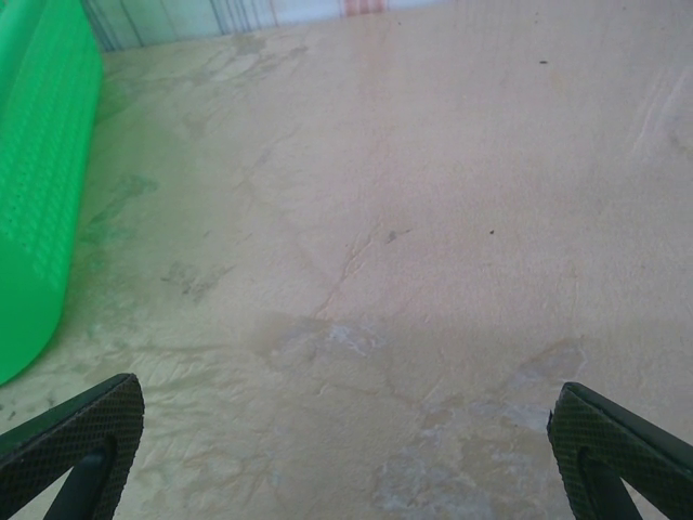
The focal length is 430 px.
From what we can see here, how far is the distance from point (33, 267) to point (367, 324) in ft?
0.48

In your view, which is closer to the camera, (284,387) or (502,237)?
(284,387)

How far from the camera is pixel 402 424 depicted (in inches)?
5.90

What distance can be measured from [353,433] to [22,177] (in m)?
0.18

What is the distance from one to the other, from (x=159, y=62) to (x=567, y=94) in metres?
0.32

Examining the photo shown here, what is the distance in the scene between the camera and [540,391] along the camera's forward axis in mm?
150

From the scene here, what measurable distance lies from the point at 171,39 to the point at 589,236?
0.42 metres

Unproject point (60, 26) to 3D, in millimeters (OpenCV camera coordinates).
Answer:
(-187, -152, 279)

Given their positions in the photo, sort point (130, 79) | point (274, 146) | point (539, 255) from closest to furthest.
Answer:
point (539, 255) < point (274, 146) < point (130, 79)

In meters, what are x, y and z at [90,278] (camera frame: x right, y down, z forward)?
(-0.129, 0.011, 0.216)

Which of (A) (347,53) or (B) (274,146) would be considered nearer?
(B) (274,146)

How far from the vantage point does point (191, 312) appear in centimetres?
19.4

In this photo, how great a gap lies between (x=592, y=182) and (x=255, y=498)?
0.664ft

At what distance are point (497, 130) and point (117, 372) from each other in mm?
229

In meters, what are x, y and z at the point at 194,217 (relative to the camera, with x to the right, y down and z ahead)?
(-0.082, -0.022, 0.234)

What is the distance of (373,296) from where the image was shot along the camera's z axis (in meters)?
0.18

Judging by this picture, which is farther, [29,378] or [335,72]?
[335,72]

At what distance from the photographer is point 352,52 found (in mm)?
323

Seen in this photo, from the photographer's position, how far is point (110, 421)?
3.33 inches

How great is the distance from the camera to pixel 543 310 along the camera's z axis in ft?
0.55

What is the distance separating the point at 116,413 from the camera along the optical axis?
3.41 inches

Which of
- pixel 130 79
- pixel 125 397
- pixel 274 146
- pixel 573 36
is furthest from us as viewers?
pixel 130 79

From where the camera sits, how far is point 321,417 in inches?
6.14
